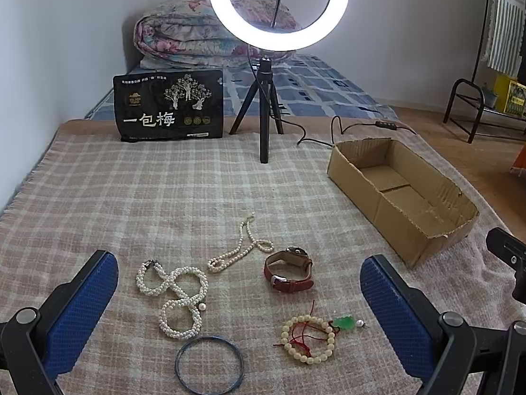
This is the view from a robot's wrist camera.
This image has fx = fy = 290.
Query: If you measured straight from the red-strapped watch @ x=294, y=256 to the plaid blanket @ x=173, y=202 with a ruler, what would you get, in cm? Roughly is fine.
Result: roughly 21 cm
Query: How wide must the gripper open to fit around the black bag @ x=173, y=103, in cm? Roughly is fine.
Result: roughly 14 cm
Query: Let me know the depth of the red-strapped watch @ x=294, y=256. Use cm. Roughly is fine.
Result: roughly 35 cm
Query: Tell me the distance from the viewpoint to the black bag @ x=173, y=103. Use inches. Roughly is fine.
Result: roughly 24 in
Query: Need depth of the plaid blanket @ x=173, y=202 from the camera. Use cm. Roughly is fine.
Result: roughly 46 cm
